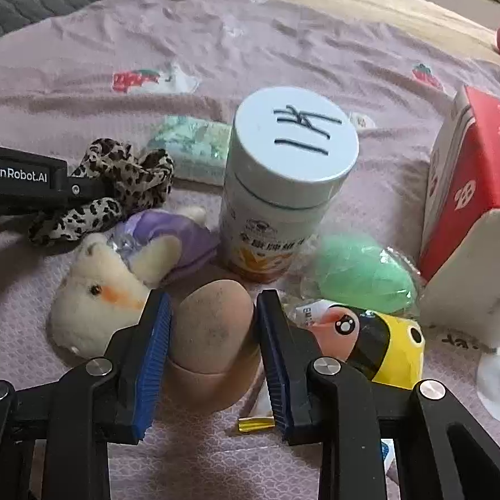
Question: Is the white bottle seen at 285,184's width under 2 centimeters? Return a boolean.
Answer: false

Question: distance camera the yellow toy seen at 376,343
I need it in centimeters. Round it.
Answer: 13 centimeters

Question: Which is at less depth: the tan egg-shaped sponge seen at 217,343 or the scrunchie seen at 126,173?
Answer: the tan egg-shaped sponge

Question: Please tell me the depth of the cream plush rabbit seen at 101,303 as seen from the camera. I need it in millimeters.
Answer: 135 millimeters

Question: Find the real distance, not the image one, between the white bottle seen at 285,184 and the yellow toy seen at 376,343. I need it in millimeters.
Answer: 78 millimeters

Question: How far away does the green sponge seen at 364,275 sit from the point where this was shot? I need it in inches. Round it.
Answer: 6 inches

